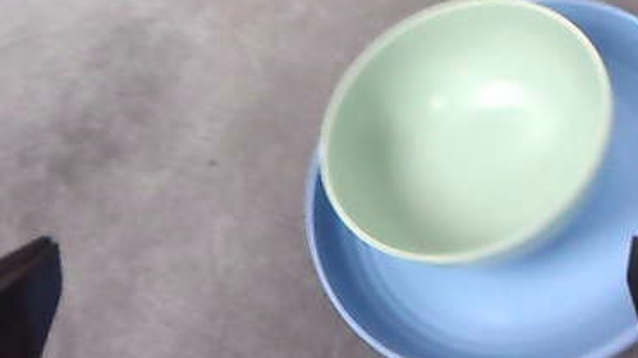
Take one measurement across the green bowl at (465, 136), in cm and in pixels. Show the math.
Real size ≈ 13.2 cm
Opposite edges: (322, 129), (609, 129)
Apparent size = 609 − 322 = 287 px
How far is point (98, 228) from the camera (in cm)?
49.5
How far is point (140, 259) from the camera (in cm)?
46.6
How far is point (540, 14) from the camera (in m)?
0.36
